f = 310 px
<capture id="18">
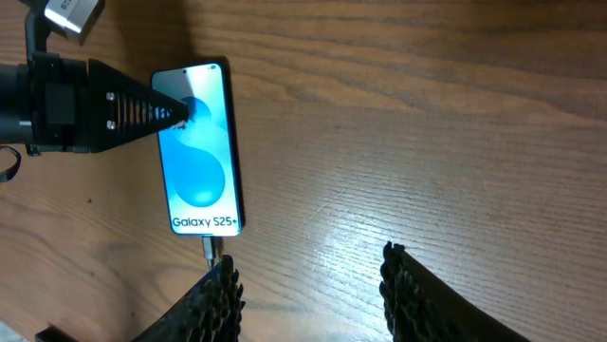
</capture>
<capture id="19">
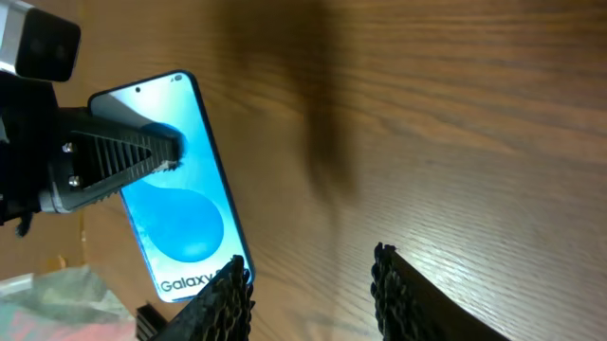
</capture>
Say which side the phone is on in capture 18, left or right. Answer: left
